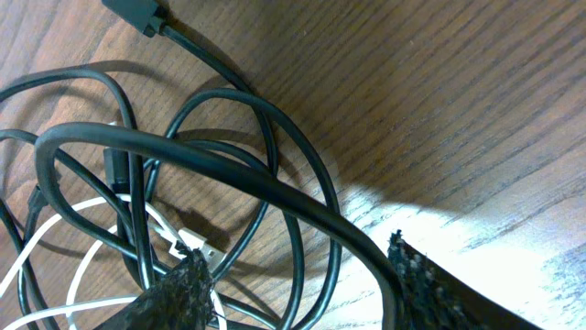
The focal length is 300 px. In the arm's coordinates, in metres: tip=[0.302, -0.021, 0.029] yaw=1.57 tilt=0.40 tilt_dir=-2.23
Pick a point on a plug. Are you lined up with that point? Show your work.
Plug: pixel (143, 13)
Where the gripper would land: (319, 225)
Gap right in the picture ≈ -0.078 m
Gap up in the picture ≈ 0.091 m
Picture right, in the arm's axes = (cos(yaw), sin(yaw)) = (cos(1.57), sin(1.57)) = (0.001, 1.000)
Picture up, in the arm's axes = (-sin(yaw), cos(yaw)) = (-1.000, 0.001)
Move = gap right * picture right + gap up * picture up = -0.078 * (0.001, 1.000) + 0.091 * (-1.000, 0.001) = (-0.091, -0.078) m
New position = tip + move = (0.302, -0.021) + (-0.091, -0.078) = (0.211, -0.099) m
Distance to move = sqrt((-0.091)^2 + (-0.078)^2) = 0.120 m
Lined up (within 0.02 m)? 0.120 >= 0.02, so no
